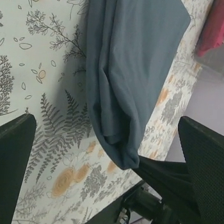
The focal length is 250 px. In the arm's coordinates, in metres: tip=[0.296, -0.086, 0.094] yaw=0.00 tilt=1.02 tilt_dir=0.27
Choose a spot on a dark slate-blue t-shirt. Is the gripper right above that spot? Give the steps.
Dark slate-blue t-shirt: at (131, 31)
Spot straight below the gripper: (14, 79)
Error right in the image ≈ 0.119 m
Error up in the image ≈ 0.002 m
Image right, in the arm's axes = (cos(yaw), sin(yaw)) = (cos(0.00), sin(0.00)) = (1.000, 0.000)
Image up, in the arm's axes = (-sin(yaw), cos(yaw)) = (0.000, 1.000)
Move = error right * image right + error up * image up = 0.119 * (1.000, 0.000) + 0.002 * (0.000, 1.000) = (0.119, 0.002) m
Goal = tip + move = (0.296, -0.086) + (0.119, 0.002) = (0.415, -0.084) m
Length of the move = sqrt(0.119^2 + 0.002^2) = 0.119 m
Lined up (within 0.02 m)? 0.119 >= 0.02, so no
